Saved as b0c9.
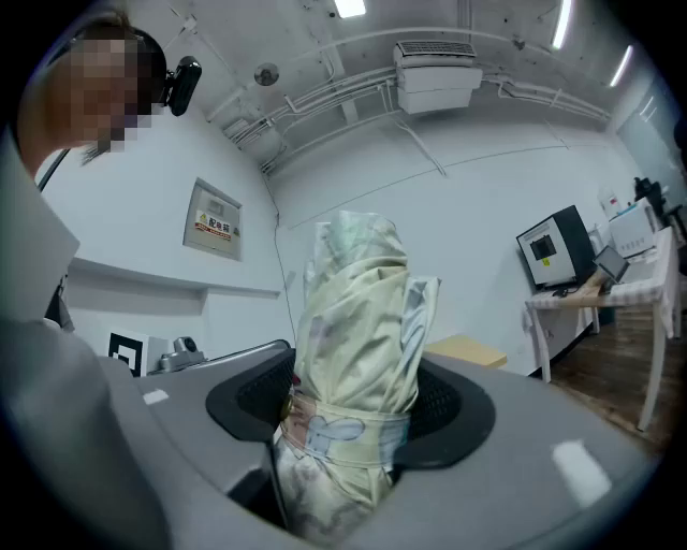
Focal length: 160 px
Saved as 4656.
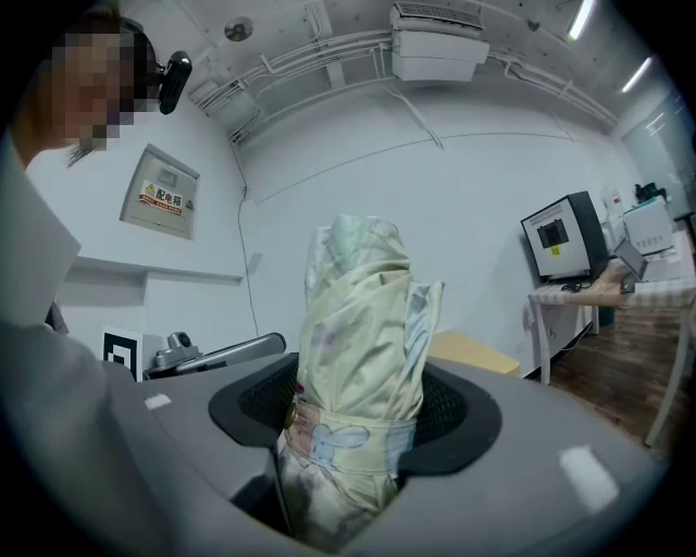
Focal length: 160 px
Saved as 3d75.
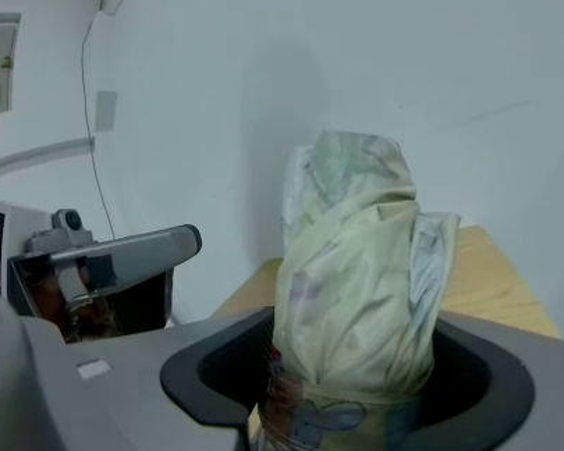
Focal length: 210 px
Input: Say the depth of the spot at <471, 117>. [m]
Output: 0.27 metres.
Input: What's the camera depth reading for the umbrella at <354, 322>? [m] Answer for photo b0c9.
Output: 0.07 metres.
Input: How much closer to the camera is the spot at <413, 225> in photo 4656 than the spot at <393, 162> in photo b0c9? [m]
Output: 0.39 metres.
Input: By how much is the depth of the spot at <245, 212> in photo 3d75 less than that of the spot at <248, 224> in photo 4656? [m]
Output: 0.53 metres.
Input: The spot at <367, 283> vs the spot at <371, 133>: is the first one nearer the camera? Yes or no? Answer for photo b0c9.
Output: Yes.
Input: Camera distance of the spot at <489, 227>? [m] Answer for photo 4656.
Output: 0.93 metres.
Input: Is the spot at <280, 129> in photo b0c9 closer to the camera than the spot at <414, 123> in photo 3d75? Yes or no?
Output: No.
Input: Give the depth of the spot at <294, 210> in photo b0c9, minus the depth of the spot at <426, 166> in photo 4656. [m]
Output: 0.60 metres.
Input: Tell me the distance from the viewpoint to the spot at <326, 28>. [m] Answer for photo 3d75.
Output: 0.35 metres.
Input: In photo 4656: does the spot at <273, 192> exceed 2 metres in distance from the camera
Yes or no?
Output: No.
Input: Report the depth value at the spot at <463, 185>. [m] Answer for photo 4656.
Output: 0.99 metres.
